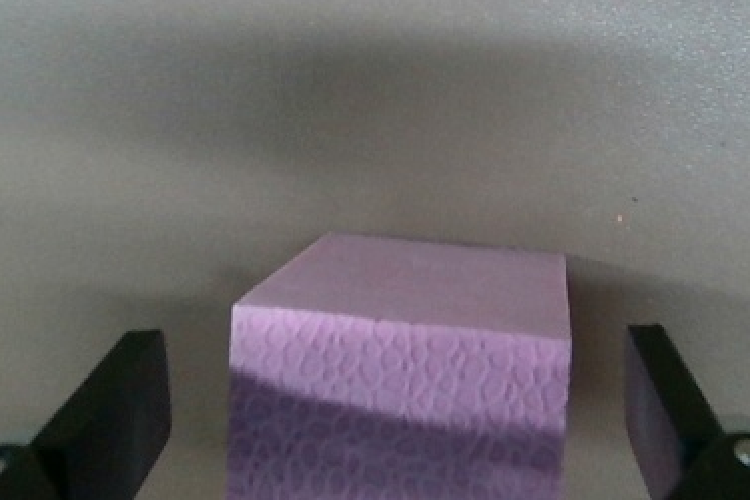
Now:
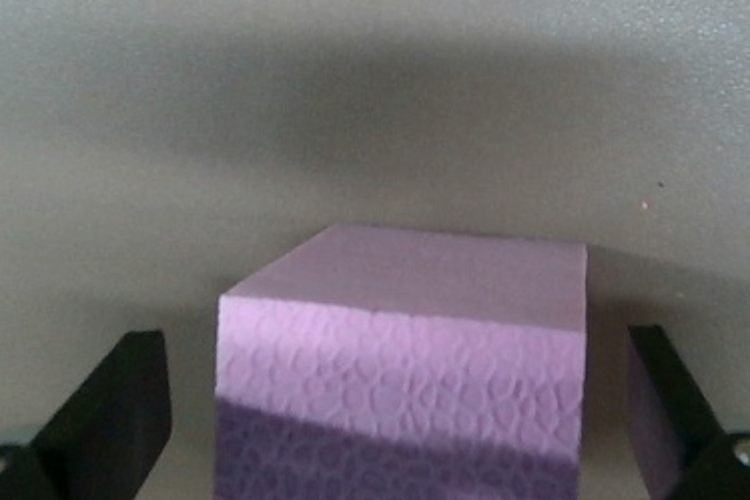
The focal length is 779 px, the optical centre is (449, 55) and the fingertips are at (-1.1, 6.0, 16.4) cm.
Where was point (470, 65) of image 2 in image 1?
[457, 81]
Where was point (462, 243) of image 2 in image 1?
[450, 253]
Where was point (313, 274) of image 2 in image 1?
[316, 283]
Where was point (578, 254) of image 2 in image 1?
[558, 264]
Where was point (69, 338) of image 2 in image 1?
[68, 336]
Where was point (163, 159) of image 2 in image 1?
[161, 167]
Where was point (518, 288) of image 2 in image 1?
[506, 297]
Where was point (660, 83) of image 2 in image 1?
[635, 105]
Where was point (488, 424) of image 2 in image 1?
[481, 423]
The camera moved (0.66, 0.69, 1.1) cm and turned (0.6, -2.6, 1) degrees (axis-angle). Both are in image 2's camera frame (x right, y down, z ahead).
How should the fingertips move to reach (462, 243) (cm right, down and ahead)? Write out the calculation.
In image 1: (450, 253)
Lens distortion: small
Without the rotation = (450, 253) rotated by (-0.6, 2.6, -1) degrees = (489, 262)
Disparity in x = 489 - 462 = 27 px
Pixels from centre = 489 - 449 = 40 px
Depth = (focal length · move right - pixels from centre · move ahead) / disparity = (779 · 0.66 - 40 · 1.1) / 27 = (514.14 - 44) / 27 = 470.14 / 27 = 17.4 cm
Right of the camera = (x - centre x) · depth / focal length = (462 - 449) · 17.4 / 779 = 0.3 cm
Down from the camera = (y - centre y) · depth / focal length = (243 - 55) · 17.4 / 779 = 4.2 cm
Offset = (right, down, depth) - fingertips = (0.3, 4.2, 17.4) - (-1.1, 6.0, 16.4) = (1.4, -1.8, 1.0) cm
Would the fingertips close on that exact spot? maybe
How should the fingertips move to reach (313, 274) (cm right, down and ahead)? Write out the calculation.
In image 1: (316, 283)
Lens distortion: small
Without the rotation = (316, 283) rotated by (-0.6, 2.6, -1) degrees = (356, 292)
Disparity in x = 356 - 313 = 43 px
Pixels from centre = 356 - 449 = -93 px
Depth = (focal length · move right - pixels from centre · move ahead) / disparity = (779 · 0.66 - (-93) · 1.1) / 43 = (514.14 - (-102.3)) / 43 = 616.44 / 43 = 14.3 cm
Right of the camera = (x - centre x) · depth / focal length = (313 - 449) · 14.3 / 779 = -2.5 cm
Down from the camera = (y - centre y) · depth / focal length = (274 - 55) · 14.3 / 779 = 4.0 cm
Offset = (right, down, depth) - fingertips = (-2.5, 4.0, 14.3) - (-1.1, 6.0, 16.4) = (-1.4, -2.0, -2.1) cm
Would the fingertips close on that exact spot? no
